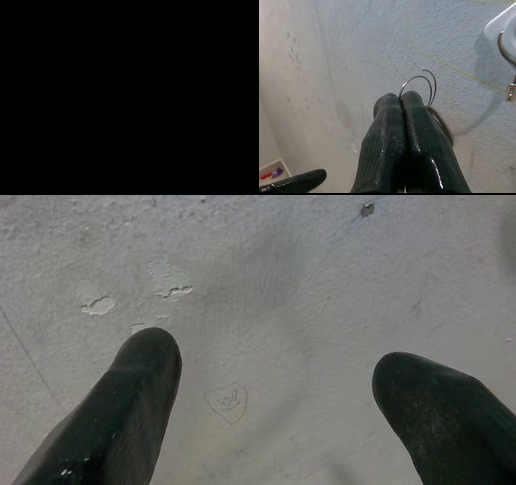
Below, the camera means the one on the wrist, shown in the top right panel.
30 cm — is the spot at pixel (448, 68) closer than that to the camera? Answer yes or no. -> yes
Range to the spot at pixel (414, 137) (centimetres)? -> ~6.2 cm
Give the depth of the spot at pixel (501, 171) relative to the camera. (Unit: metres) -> ~0.136 m
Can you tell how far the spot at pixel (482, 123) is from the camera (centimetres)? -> ~13.4 cm
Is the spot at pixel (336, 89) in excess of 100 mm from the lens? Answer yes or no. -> yes
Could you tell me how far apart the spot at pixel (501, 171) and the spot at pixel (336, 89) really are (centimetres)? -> ~26.0 cm
